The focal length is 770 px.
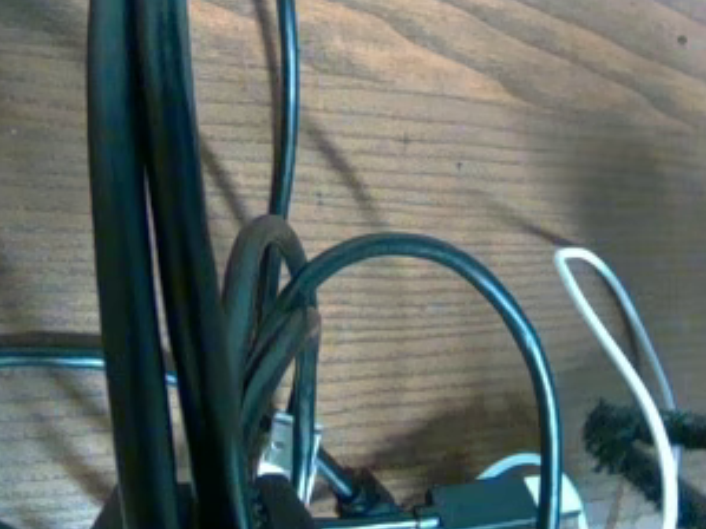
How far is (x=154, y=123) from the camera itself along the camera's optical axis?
0.226 ft

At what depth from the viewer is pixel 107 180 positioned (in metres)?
0.068

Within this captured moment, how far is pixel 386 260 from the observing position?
0.779ft

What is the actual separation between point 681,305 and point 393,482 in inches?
6.49

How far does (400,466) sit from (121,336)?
0.599 feet

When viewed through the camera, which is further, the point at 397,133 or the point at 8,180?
the point at 397,133

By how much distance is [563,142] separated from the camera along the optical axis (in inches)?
11.56

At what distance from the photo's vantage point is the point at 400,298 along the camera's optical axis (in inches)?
9.48

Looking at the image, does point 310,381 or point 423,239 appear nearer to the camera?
point 310,381

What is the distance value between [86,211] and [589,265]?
7.69 inches

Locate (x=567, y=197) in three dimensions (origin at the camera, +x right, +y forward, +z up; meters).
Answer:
(0.075, 0.295, 0.024)

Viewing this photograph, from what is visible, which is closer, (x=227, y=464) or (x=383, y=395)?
(x=227, y=464)

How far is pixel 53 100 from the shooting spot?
0.559 ft

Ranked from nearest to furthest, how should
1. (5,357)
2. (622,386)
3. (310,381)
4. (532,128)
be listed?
1. (5,357)
2. (310,381)
3. (532,128)
4. (622,386)

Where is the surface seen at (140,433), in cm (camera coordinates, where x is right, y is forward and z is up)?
(-2.0, 6.9, -1.6)

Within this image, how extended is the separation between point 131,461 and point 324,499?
15.8 centimetres

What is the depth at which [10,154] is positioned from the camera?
16.4 centimetres

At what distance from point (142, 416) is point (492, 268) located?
20.9 cm

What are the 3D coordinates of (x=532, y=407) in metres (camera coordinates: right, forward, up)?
(0.059, 0.279, -0.049)

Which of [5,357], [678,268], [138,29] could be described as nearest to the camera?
[138,29]

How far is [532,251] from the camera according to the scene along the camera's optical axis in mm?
282

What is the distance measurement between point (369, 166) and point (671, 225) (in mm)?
161

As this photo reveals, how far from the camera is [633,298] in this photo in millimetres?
319
